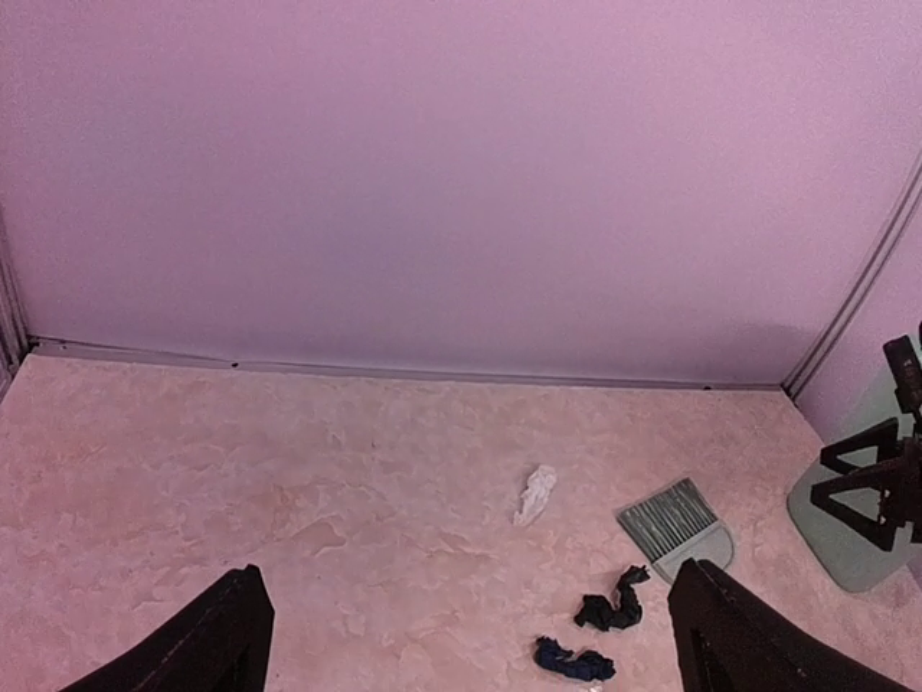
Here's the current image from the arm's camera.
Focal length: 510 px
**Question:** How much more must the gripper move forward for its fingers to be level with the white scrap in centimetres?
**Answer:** 29.0

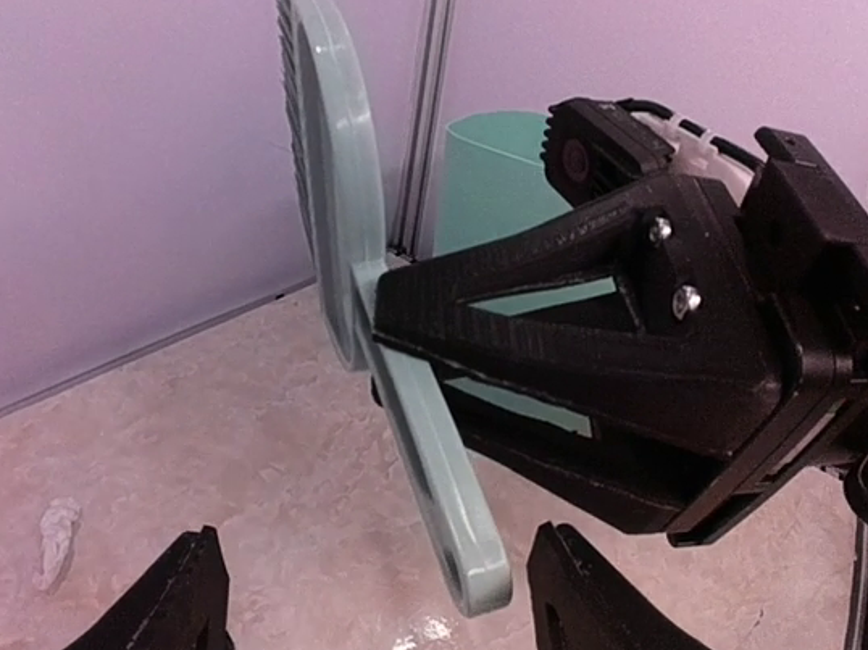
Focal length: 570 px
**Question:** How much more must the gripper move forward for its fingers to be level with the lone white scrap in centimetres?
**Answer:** 16.2

